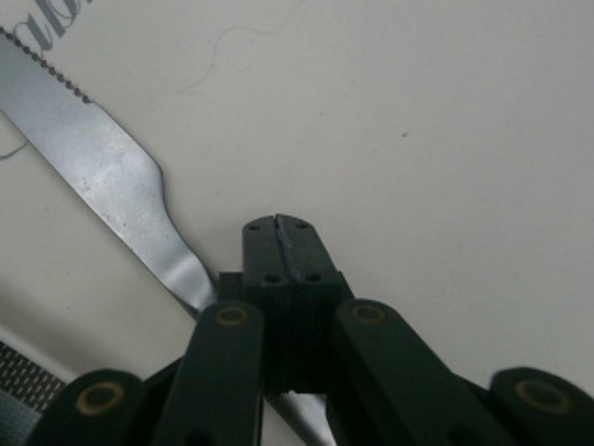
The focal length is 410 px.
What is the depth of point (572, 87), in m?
0.13
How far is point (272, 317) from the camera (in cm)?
7.6
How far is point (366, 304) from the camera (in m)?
0.07
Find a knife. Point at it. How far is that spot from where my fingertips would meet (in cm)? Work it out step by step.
Where the fingertips would meet: pixel (276, 248), depth ≈ 11.4 cm
Knife: pixel (105, 165), depth ≈ 11.2 cm
Ahead = object depth - fingertip depth = 11.2 - 11.4 = -0.2 cm
Right of the fingertips ≈ -4.7 cm
Down from the fingertips ≈ -2.3 cm
Distance = √(ahead² + right² + down²) = √((-0.2)² + (-4.7)² + (-2.3)²) = 5.2 cm
